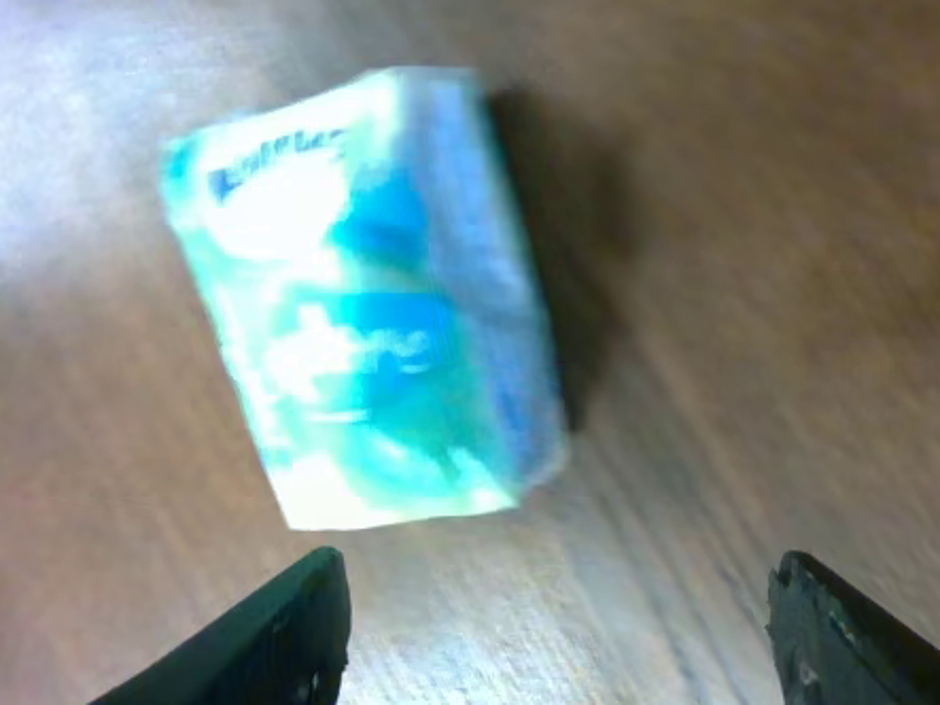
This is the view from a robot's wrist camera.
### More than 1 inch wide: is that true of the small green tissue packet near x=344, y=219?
yep

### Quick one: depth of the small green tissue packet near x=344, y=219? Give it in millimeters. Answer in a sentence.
Seen from the camera, the small green tissue packet near x=344, y=219 lies at a depth of 106 millimeters.

